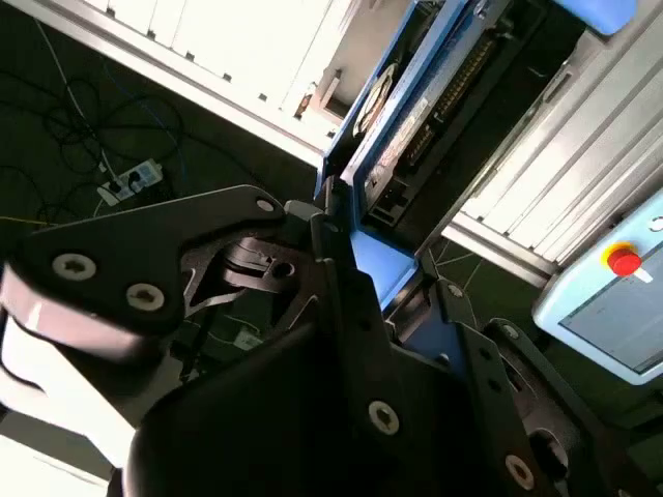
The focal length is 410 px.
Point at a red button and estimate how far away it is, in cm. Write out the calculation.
Pixel: (625, 261)
Edges: (614, 272), (633, 252)
Apparent size = sqrt((633 - 614)**2 + (272 - 252)**2) = 28 px
True size ~ 2.8 cm
Depth = focal length * true size / apparent size = 410 * 2.8 / 28 = 41.0 cm
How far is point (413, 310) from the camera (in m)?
0.130
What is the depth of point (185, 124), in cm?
126.8
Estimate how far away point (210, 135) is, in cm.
128.2
